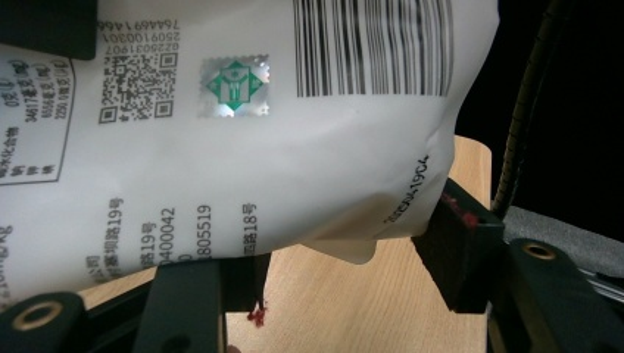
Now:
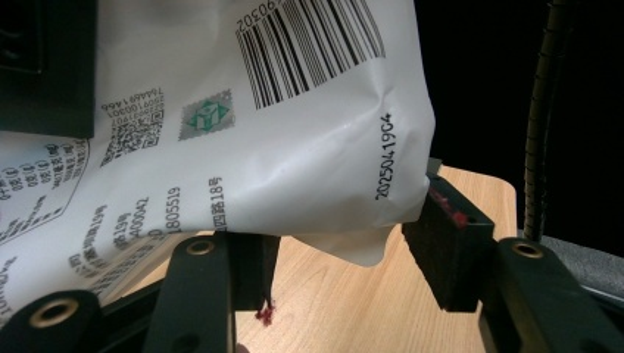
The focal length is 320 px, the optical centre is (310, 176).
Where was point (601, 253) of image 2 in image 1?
[558, 224]
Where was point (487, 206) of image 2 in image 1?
[462, 168]
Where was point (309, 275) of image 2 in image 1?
hidden
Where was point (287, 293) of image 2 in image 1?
hidden
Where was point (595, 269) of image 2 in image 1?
[551, 238]
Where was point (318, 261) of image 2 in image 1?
hidden
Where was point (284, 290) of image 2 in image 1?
hidden
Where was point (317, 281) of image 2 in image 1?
hidden
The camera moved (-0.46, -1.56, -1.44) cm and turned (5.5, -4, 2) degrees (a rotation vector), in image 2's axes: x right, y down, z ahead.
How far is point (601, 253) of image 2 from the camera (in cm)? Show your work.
Match in image 1: (558, 224)
Lens distortion: small
Corrected for the turn = (558, 224) rotated by (-5.5, 4, -2) degrees = (603, 250)
Shift in y = 250 - 253 = -3 px, too small to triangulate
Depth ≈ 107.3 cm
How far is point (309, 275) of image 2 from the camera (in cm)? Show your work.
Match in image 1: hidden, so can't triangulate
Depth ≈ 23.8 cm
